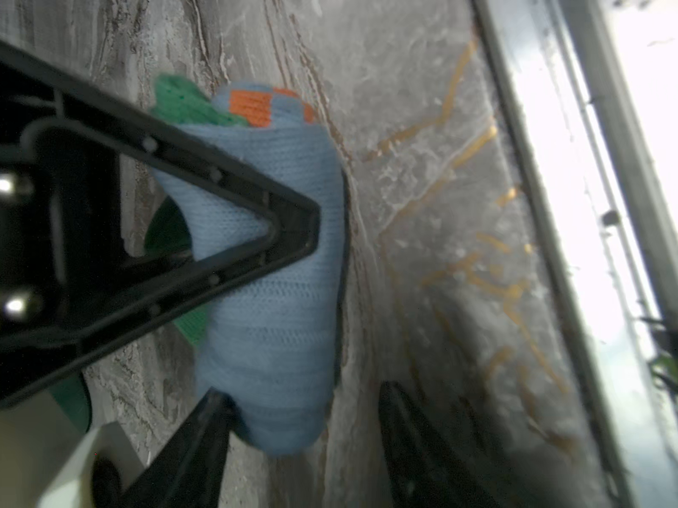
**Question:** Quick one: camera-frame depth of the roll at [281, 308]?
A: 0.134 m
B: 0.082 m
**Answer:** B: 0.082 m

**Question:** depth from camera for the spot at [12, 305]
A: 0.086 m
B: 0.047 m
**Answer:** B: 0.047 m

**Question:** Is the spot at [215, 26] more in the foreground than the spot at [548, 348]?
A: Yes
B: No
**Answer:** B: No

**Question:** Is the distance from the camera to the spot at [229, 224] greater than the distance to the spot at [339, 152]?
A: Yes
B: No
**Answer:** B: No

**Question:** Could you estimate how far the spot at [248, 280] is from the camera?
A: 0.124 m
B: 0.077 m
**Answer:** B: 0.077 m

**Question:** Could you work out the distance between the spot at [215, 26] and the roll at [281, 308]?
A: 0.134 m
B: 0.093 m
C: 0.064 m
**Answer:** A: 0.134 m

